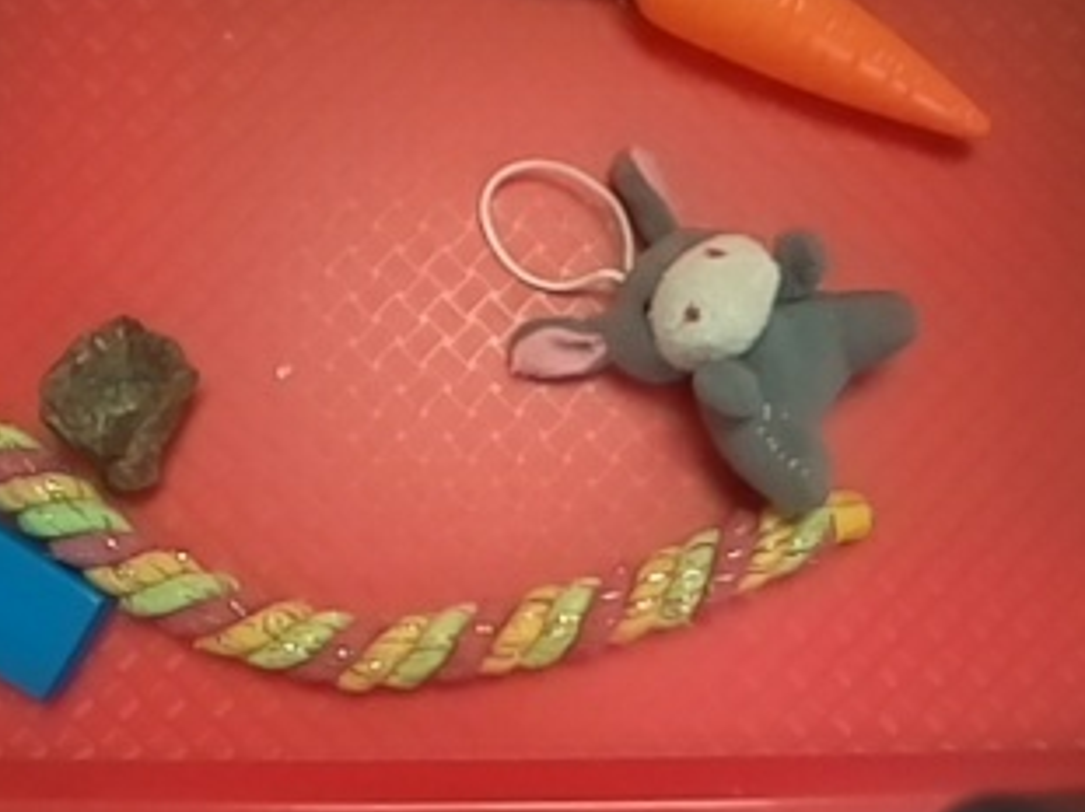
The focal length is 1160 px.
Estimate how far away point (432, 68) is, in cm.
29.1
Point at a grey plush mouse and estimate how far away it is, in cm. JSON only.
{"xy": [743, 348], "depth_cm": 25.4}
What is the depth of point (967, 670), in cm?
28.4
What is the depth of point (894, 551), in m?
0.28
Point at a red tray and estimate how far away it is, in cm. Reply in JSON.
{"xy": [124, 15], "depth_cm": 29.1}
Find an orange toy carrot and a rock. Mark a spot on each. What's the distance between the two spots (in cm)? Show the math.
Orange toy carrot: pixel (771, 8), depth ≈ 27.2 cm
Rock: pixel (124, 397), depth ≈ 25.9 cm
Gap across the image ≈ 17.8 cm
Depth gap = 27.2 − 25.9 = 1.3 cm
Straight-line distance = √(gap across the image² + depth gap²) = √(17.8² + 1.3²) = 17.8 cm
